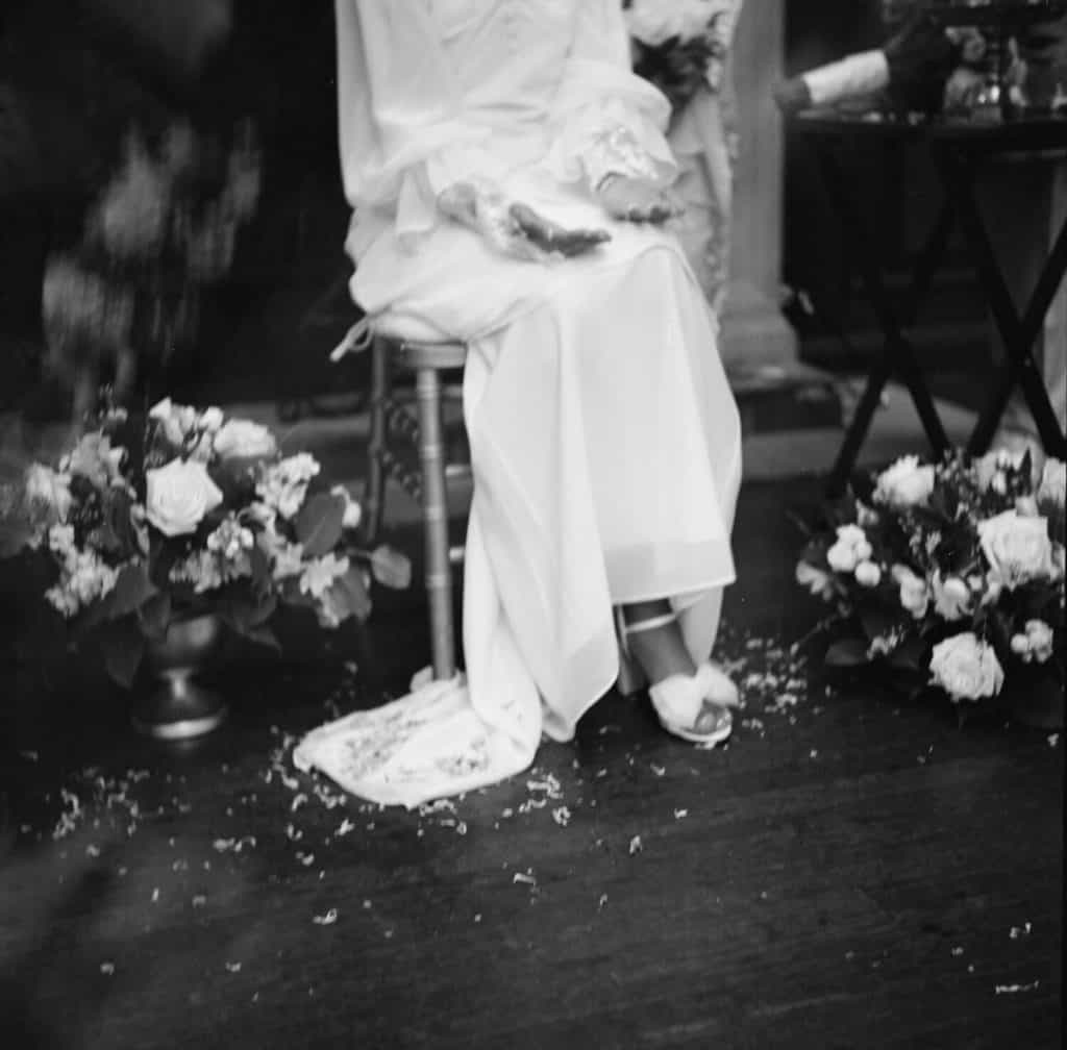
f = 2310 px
- depth of the folding table leg at (887, 320): 356 centimeters
- depth of the floral arrangement at (192, 530): 291 centimeters
- depth of the stool leg at (437, 522): 302 centimeters
- depth of the white bridal sandal: 296 centimeters
- the white bridal sandal_width: 10 centimeters
- approx. length of the floral arrangement at (192, 530): 51 centimeters
